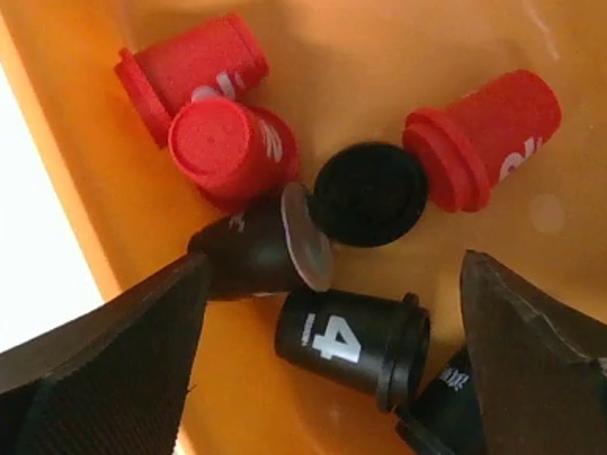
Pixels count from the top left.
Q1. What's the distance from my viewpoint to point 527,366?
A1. 9.9 centimetres

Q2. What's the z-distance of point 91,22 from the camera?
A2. 20.2 centimetres

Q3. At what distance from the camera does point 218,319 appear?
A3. 19.2 centimetres

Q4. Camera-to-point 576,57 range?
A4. 19.4 centimetres

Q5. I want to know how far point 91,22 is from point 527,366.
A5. 17.3 centimetres

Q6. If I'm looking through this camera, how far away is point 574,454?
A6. 8.0 centimetres

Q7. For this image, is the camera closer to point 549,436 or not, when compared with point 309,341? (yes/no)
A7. Yes

